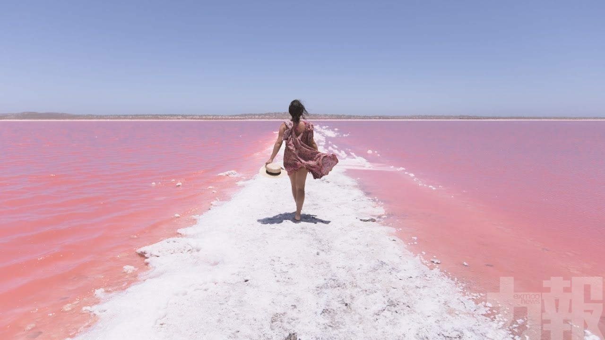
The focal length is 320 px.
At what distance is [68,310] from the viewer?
2656mm

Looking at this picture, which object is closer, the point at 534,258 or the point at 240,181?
the point at 534,258

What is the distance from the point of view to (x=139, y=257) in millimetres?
3643

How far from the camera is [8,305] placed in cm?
278

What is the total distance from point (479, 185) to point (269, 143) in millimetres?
14102

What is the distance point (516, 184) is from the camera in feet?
25.1

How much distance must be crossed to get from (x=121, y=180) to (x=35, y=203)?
2.23m

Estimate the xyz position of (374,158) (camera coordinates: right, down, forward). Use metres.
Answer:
(2.75, -0.43, 12.36)

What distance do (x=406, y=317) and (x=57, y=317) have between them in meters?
2.74

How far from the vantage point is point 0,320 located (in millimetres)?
2580

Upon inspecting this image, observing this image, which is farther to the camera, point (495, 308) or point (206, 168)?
point (206, 168)

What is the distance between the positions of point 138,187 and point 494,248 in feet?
22.7

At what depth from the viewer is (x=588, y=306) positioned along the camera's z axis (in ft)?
8.98

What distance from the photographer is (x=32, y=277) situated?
128 inches

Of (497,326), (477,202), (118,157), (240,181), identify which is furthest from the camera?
(118,157)

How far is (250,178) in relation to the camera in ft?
27.5

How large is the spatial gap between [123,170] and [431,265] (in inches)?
354

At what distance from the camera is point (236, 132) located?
108 feet

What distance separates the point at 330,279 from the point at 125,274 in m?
2.04

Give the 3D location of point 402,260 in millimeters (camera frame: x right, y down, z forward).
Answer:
(1066, 960, 3410)

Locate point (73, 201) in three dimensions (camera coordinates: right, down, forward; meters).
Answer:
(-4.24, 0.58, 5.97)

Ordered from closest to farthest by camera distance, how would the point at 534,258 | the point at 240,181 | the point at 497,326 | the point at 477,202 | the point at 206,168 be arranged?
1. the point at 497,326
2. the point at 534,258
3. the point at 477,202
4. the point at 240,181
5. the point at 206,168

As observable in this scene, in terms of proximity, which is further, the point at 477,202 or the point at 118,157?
the point at 118,157
